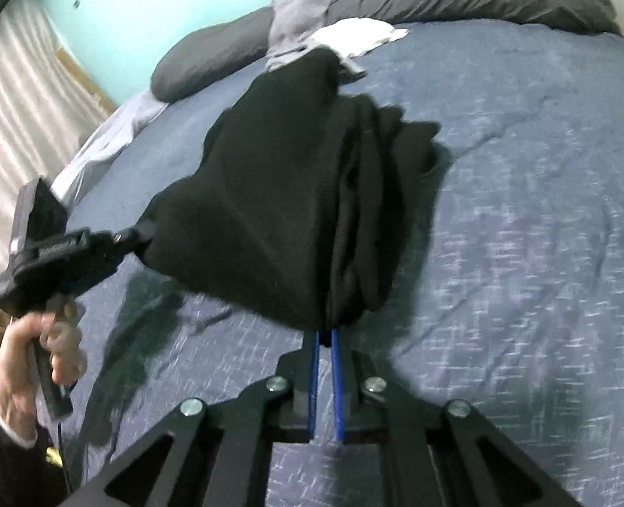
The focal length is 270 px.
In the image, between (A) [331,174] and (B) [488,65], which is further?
(B) [488,65]

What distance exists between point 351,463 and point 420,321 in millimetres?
90

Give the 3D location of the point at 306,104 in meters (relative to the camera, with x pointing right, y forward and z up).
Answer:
(-0.005, 0.165, 0.100)

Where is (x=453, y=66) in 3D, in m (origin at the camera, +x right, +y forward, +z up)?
(0.214, 0.311, 0.295)

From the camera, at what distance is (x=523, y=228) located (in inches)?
5.63

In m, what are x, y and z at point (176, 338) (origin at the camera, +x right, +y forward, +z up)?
(-0.122, 0.216, -0.074)

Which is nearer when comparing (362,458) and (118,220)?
(362,458)

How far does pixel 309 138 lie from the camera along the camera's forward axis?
6.06 inches

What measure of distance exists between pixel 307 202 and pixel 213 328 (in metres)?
0.14

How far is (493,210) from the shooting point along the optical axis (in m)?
0.16

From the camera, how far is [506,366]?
10.9 centimetres

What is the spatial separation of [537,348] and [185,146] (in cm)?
60.9

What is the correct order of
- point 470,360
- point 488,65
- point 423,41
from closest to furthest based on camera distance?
point 470,360 → point 488,65 → point 423,41

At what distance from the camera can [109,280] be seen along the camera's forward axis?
0.33 meters

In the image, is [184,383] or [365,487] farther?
[184,383]

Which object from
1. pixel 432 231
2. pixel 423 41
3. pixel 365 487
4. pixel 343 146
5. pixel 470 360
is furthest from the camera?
pixel 423 41

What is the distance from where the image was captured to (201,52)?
768 millimetres

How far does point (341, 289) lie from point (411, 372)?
0.207ft

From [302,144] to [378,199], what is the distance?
0.181ft

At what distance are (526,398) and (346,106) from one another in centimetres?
20.9

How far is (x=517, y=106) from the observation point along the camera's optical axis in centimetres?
21.3

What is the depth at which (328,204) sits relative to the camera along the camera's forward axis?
132mm

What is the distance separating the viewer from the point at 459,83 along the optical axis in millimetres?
273
